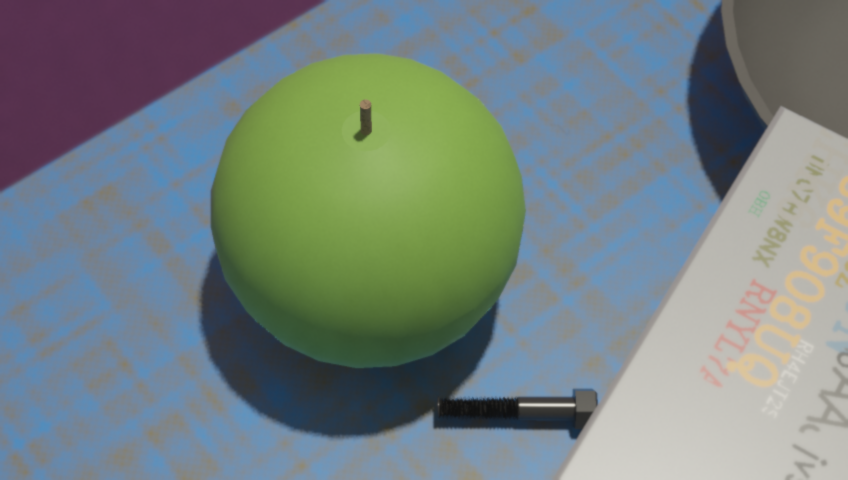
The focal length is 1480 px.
**Judging from the image, how far is the surface at <228, 238> from the bolt at pixel <524, 407>? I need it in millimeters. Answer in JSON.**
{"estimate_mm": 84}

**Is the surface at <396, 91> less than 200 mm from the camera? Answer in JSON.**
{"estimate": false}

**Between the surface at <393, 342> and the surface at <390, 66>, what's the distance? I need it in millimeters. Answer in JSON.**
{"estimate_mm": 63}

**What's the distance to the surface at <393, 342> from the camera position? I need it in millimeters. Answer in JSON.**
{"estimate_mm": 335}

**Range to the surface at <484, 115>? I need it in millimeters. Answer in JSON.**
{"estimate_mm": 343}

**What is the depth value of the bolt at pixel <524, 407>? I need it in millimeters. Answer in JSON.**
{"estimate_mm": 361}

